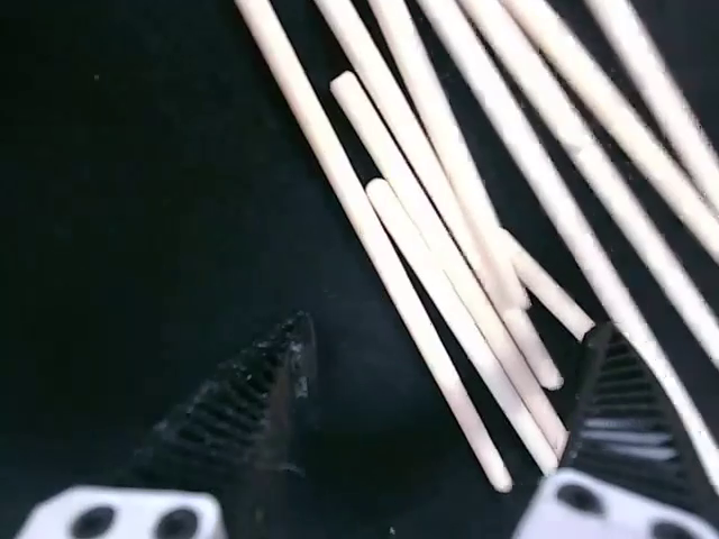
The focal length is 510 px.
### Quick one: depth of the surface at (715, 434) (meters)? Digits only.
0.153

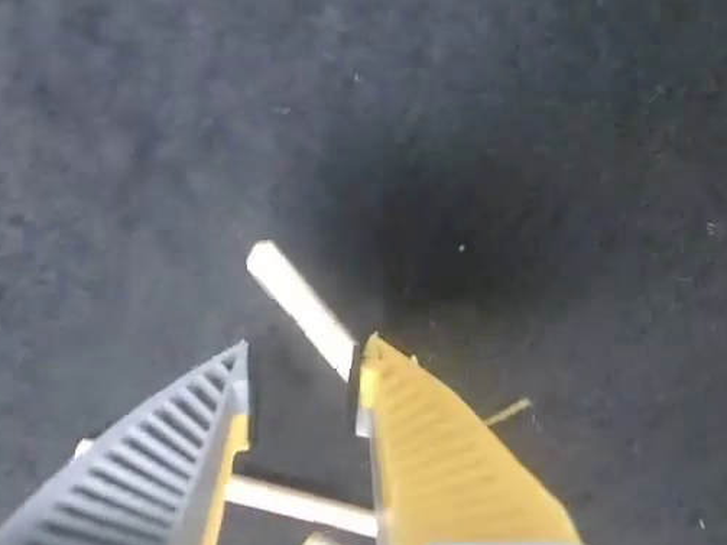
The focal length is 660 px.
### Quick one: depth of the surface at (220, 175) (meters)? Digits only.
0.125

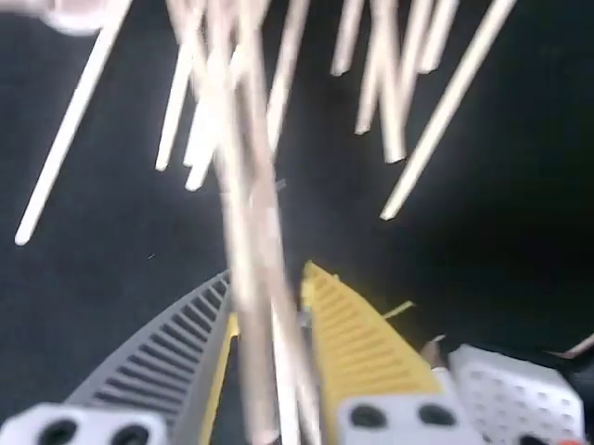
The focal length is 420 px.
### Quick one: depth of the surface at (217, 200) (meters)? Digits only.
0.204

